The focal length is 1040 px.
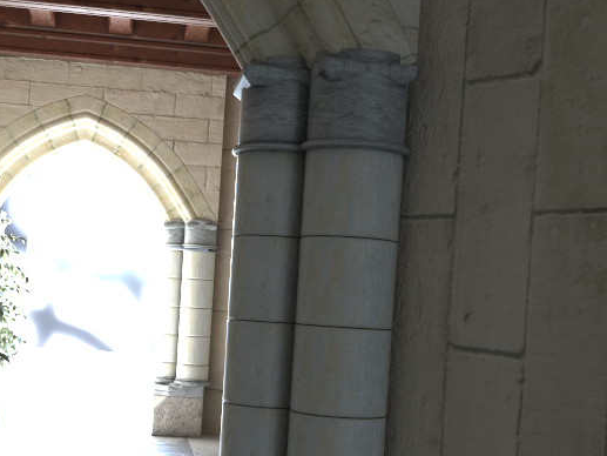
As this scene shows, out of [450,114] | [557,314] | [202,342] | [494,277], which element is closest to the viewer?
[557,314]

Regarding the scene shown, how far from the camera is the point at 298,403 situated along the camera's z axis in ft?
8.86

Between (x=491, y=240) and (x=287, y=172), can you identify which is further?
(x=287, y=172)

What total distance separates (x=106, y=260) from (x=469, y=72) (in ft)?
25.7

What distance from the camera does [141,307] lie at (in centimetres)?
1017

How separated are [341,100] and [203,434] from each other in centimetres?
627

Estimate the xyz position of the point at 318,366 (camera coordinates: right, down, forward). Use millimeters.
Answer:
(40, 356, 2667)

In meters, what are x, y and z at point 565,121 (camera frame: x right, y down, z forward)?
(0.60, -0.24, 2.45)

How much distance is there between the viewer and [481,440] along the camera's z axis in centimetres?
254

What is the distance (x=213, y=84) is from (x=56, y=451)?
10.6 feet

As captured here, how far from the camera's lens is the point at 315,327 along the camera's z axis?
2685 mm

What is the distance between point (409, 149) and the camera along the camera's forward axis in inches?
110

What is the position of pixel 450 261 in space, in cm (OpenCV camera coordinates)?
(38, 9, 269)

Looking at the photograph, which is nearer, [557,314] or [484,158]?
[557,314]

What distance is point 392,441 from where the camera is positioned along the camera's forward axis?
2785 mm

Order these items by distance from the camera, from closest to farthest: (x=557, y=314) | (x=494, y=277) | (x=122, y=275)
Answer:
1. (x=557, y=314)
2. (x=494, y=277)
3. (x=122, y=275)

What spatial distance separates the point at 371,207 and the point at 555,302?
543mm

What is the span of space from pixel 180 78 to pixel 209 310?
6.17ft

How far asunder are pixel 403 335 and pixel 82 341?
25.2ft

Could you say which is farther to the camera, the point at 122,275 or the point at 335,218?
the point at 122,275

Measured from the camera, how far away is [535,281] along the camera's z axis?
247 centimetres

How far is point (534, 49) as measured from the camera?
8.37 ft

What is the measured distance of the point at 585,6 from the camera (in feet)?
8.03
